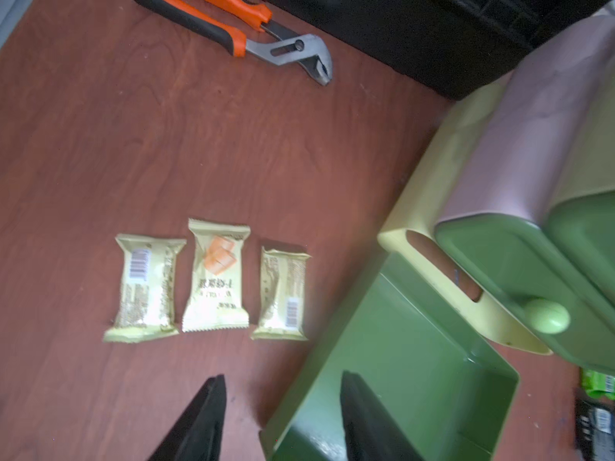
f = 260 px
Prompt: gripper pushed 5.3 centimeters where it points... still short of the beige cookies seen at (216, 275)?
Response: Yes

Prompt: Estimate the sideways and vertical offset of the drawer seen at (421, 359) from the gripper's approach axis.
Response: Right by 15.1 centimeters / down by 16.0 centimeters

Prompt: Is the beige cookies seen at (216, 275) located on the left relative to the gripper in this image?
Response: Yes

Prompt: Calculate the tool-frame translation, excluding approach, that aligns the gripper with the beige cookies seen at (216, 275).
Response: Left by 6.2 centimeters / down by 4.6 centimeters

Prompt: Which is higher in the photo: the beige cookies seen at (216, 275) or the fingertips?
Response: The beige cookies seen at (216, 275)

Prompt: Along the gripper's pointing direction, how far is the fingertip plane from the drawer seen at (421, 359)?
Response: About 13.5 centimeters

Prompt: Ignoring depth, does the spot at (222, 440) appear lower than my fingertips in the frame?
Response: Yes

